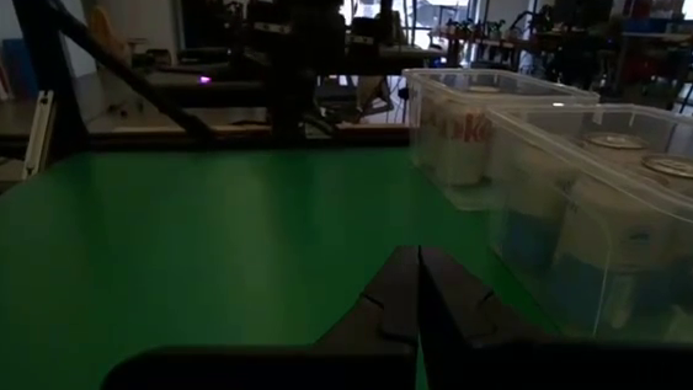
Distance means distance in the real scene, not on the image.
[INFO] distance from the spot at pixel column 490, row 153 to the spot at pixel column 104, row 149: 25.1 in.
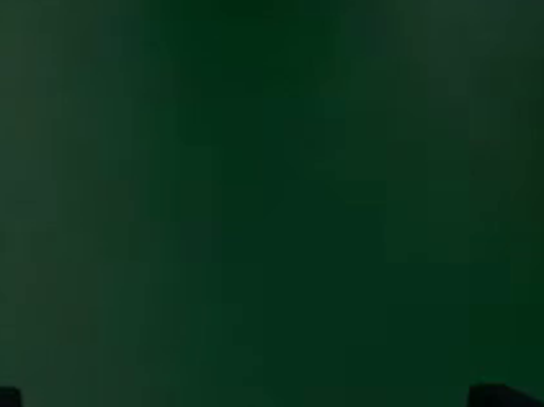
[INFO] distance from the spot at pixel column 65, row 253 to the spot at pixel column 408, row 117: 6.6 in.
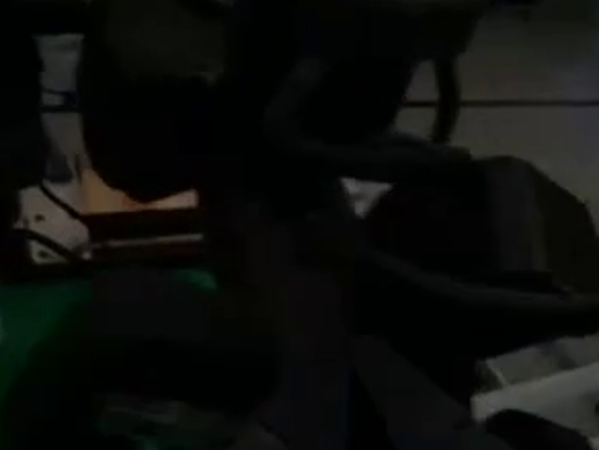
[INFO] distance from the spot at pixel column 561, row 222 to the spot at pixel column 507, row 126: 119.4 in.
